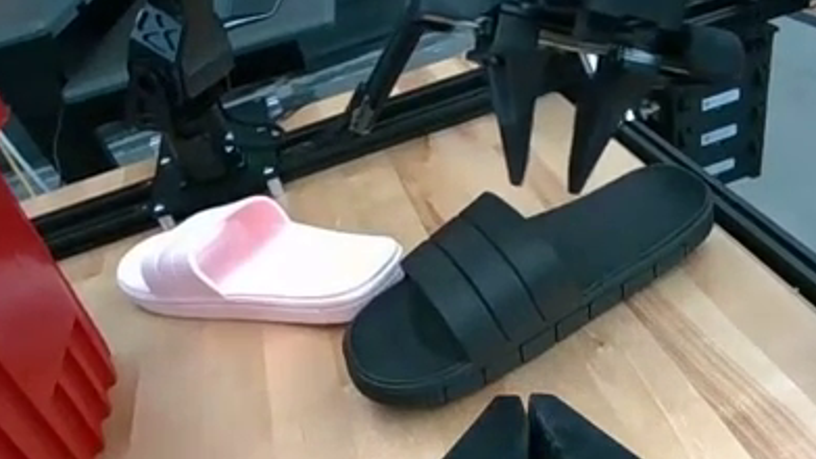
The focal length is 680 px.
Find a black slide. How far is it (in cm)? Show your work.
Location: (516, 276)
Edge pixels: (474, 200), (564, 336)
Span in the image = sqrt((564 - 474)**2 + (336 - 200)**2) = 163 px
True span ~ 10.2 cm
Distance from the camera = focal length * true span / span in the image = 680 * 10.2 / 163 = 42.6 cm
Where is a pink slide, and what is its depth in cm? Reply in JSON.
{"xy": [241, 263], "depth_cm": 51.6}
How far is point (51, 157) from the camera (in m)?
0.904
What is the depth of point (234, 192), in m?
0.641
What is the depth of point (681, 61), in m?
0.370
